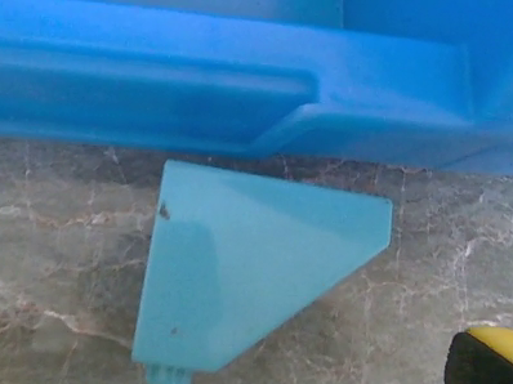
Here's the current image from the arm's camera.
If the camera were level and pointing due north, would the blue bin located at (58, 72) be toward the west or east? west
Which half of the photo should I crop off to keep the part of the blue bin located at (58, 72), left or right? right
